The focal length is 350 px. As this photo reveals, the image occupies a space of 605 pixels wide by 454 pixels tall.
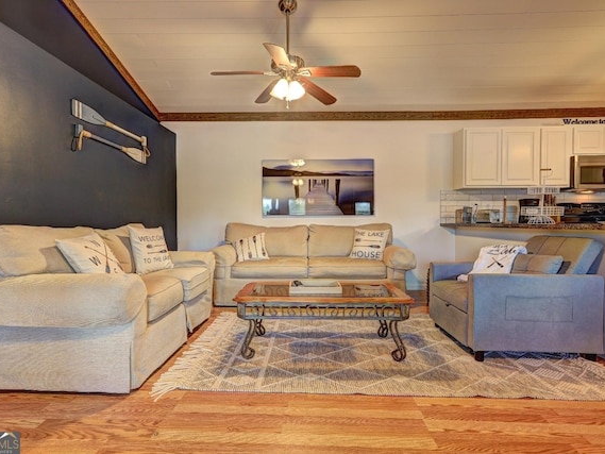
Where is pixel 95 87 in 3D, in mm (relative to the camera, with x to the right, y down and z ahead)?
(-1828, -1227, 3003)

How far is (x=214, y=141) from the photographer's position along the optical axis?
4839 millimetres

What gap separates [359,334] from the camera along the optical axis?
2867 millimetres

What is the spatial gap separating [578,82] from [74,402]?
18.1 feet

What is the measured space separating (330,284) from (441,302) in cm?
106

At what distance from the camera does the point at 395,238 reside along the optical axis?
4872 mm

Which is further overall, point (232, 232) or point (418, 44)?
point (232, 232)

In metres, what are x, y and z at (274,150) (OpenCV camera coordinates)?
(-0.39, -1.07, 4.82)

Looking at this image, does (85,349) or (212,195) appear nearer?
(85,349)

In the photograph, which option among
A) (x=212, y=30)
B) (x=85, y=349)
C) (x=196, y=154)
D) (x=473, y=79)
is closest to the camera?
(x=85, y=349)

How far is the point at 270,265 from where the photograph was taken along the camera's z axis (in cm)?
381

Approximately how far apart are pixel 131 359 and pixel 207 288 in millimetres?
1333

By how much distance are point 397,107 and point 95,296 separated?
165 inches

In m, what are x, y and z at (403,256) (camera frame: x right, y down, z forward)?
(1.08, 0.32, 3.74)

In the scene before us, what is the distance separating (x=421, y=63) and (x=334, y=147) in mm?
1517

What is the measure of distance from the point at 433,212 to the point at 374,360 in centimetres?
304

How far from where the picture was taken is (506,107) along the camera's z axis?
4.62m

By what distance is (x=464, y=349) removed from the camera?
256 centimetres

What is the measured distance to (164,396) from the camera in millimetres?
1874

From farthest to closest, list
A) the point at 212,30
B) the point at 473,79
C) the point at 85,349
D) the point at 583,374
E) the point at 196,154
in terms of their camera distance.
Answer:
1. the point at 196,154
2. the point at 473,79
3. the point at 212,30
4. the point at 583,374
5. the point at 85,349

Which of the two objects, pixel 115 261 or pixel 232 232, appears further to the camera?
pixel 232 232

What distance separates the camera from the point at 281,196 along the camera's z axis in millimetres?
4798

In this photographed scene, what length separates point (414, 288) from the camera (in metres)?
4.80
